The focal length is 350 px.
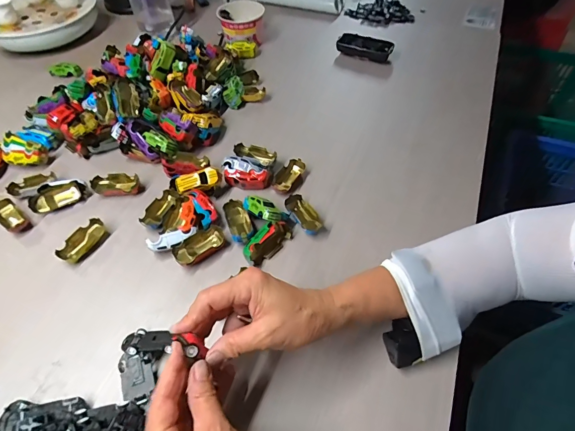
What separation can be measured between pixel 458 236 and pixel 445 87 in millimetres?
579

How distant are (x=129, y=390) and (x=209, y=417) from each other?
127 mm

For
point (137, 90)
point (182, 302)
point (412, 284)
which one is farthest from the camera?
point (137, 90)

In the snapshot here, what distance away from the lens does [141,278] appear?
1.434 ft

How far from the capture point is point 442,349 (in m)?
0.348

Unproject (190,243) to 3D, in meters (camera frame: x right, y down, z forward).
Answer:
(-0.122, 0.036, 0.448)

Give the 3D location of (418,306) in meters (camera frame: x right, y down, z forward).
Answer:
(0.124, 0.087, 0.338)

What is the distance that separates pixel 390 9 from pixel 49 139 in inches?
28.46

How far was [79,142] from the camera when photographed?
0.548m

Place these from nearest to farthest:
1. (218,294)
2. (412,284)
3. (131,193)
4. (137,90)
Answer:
(218,294)
(412,284)
(131,193)
(137,90)

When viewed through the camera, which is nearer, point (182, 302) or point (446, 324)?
point (446, 324)

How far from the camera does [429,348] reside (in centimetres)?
34.5

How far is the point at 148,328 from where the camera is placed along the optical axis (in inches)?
15.27

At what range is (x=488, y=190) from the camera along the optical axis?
1.082m

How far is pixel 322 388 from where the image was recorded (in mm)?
349

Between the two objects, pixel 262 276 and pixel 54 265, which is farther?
pixel 54 265

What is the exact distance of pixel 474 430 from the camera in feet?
0.795

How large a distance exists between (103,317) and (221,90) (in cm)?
41.5

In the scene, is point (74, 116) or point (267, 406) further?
point (74, 116)

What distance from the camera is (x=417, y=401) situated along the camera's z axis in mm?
337

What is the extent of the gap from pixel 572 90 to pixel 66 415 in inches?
62.67

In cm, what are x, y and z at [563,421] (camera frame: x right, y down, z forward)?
(15.6, 11.7, 20.0)

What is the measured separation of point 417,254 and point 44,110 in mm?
604
